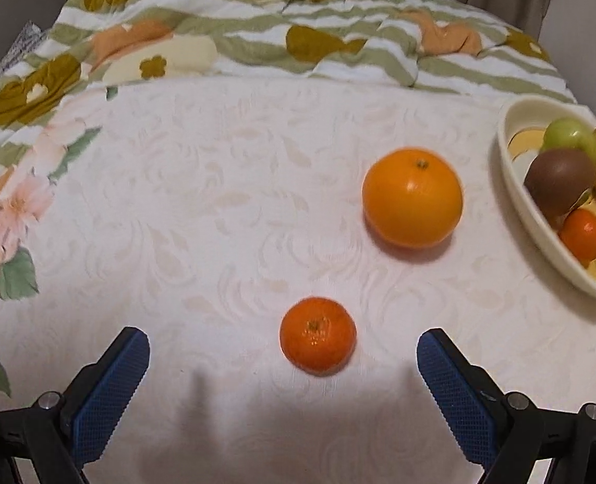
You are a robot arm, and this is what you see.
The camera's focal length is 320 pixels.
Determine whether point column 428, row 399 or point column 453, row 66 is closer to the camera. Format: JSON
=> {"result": "point column 428, row 399"}
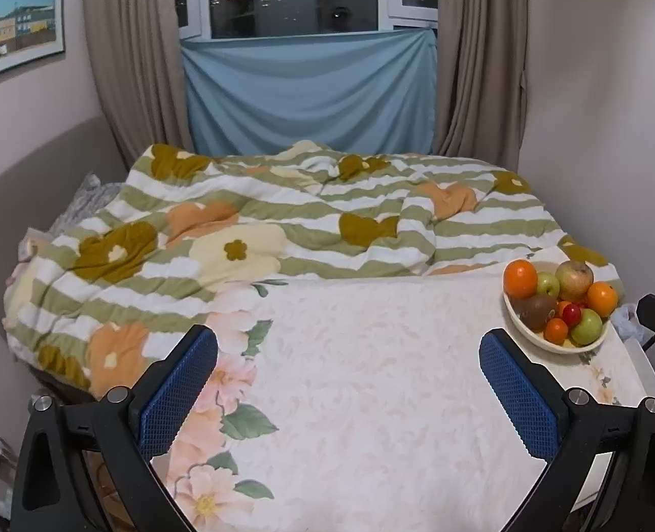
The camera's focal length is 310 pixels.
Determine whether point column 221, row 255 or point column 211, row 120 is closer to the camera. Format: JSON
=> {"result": "point column 221, row 255"}
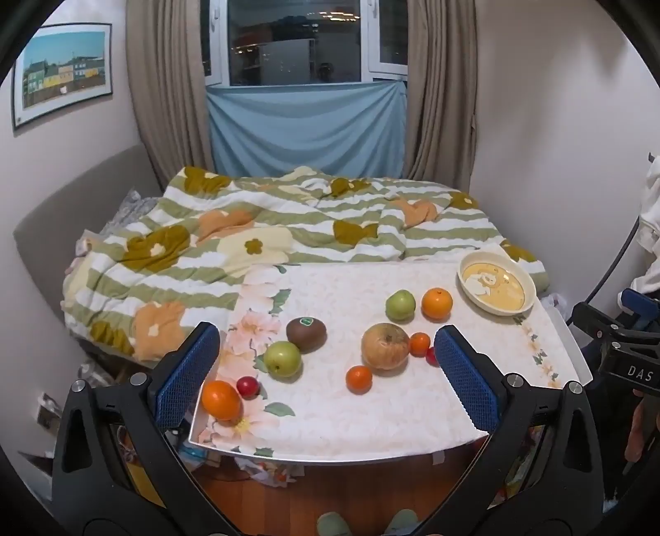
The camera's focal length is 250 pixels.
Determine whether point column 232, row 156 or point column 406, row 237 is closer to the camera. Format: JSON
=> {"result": "point column 406, row 237"}
